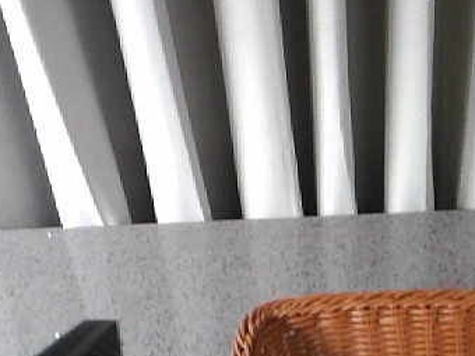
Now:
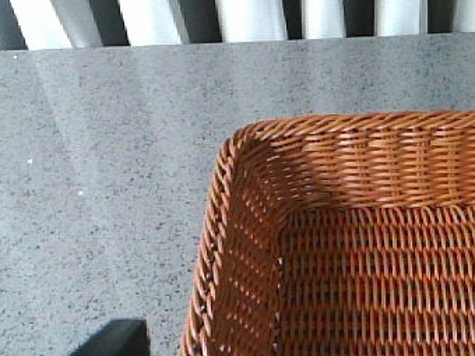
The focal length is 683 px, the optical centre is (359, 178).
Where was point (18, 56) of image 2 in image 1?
[53, 234]
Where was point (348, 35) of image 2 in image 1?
[359, 212]
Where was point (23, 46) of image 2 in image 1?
[57, 224]
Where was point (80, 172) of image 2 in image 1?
hidden
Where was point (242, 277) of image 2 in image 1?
out of view
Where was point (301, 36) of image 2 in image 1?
[315, 213]
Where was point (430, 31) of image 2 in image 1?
[436, 208]
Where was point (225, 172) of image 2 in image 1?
[243, 350]
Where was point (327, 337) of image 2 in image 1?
out of view
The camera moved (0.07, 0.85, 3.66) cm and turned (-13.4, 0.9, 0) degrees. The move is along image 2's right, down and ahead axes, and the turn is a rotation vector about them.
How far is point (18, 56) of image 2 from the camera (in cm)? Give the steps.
In image 1: (53, 234)
Lens distortion: small
Without the rotation = (53, 234) rotated by (13.4, -0.9, 0) degrees = (37, 73)
Disparity in x = 37 - 18 = 19 px
Pixels from centre = 37 - 359 = -322 px
Depth = (focal length × move right - pixels from centre × move ahead) / disparity = (683 × 0.07 - (-322) × 3.66) / 19 = (47.81 - (-1178.52)) / 19 = 1226.33 / 19 = 64.5 cm
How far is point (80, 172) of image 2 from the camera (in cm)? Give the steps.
In image 1: hidden, so can't triangulate
Depth by eye ≈ 52.8 cm
